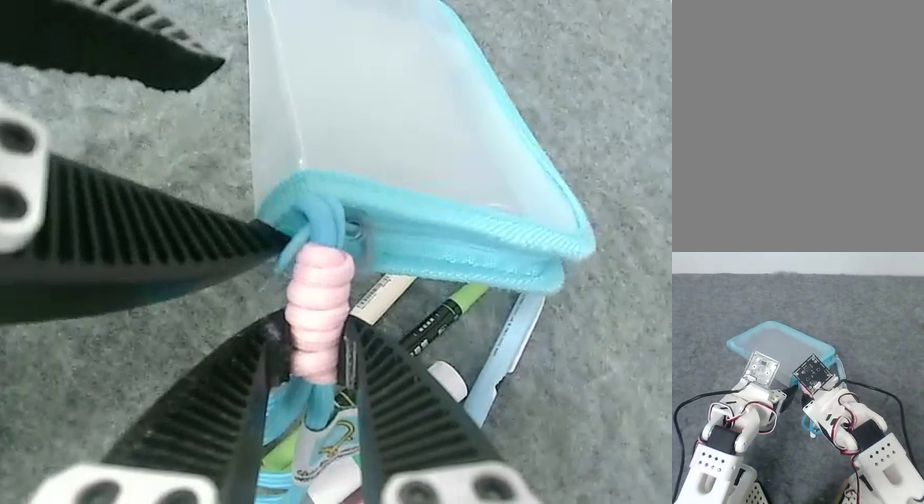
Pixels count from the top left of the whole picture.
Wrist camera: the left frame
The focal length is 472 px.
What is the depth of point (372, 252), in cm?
13.4
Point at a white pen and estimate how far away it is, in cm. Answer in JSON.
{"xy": [384, 296], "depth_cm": 22.2}
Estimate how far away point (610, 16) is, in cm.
32.9
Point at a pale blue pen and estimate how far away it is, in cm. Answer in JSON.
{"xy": [504, 363], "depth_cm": 22.9}
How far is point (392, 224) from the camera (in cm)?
13.1
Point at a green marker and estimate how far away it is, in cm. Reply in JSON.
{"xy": [450, 312], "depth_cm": 22.9}
